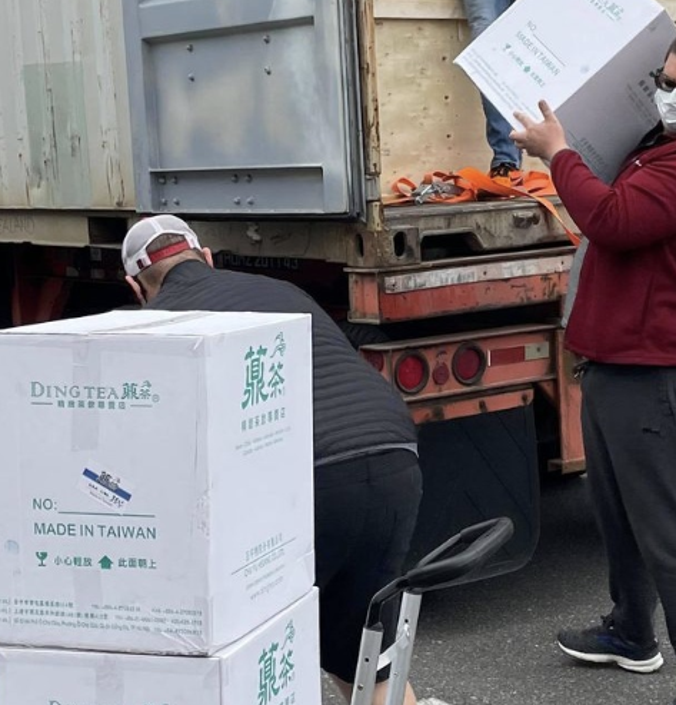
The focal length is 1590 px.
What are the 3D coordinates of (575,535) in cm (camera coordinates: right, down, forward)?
(92, 71, 621)

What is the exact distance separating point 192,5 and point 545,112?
131 cm

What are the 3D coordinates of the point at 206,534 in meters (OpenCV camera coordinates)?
(-0.19, 0.27, 2.41)

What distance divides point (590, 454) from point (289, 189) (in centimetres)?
116

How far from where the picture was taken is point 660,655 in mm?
4794

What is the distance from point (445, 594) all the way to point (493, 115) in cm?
165

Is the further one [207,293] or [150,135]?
[150,135]

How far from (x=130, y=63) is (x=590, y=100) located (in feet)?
5.52

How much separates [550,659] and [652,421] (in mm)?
993

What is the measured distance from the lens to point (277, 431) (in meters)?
2.64

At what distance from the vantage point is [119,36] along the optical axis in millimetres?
5354

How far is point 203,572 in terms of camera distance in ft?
7.92

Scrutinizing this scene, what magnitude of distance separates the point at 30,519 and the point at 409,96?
2.84 metres

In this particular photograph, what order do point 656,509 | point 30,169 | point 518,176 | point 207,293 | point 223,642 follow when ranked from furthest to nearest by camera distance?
point 30,169 > point 518,176 > point 656,509 > point 207,293 > point 223,642

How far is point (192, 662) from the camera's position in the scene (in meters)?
2.46

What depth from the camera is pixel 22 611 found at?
256 centimetres

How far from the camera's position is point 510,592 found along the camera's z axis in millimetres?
5499

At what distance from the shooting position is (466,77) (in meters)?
5.21

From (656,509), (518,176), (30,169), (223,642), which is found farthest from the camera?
(30,169)

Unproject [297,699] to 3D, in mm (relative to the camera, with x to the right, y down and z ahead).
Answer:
(-65, 584, 2776)

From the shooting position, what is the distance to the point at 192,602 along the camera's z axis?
2.44 m

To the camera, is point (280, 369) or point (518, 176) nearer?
point (280, 369)

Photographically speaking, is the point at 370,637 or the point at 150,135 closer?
the point at 370,637
